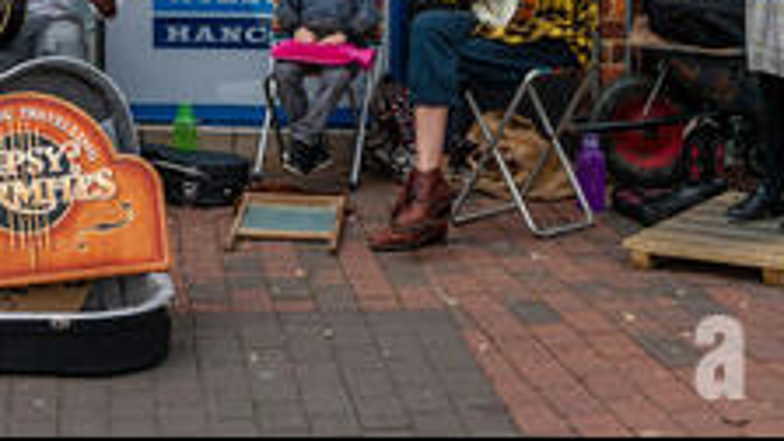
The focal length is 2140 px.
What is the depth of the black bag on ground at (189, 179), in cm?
775.4
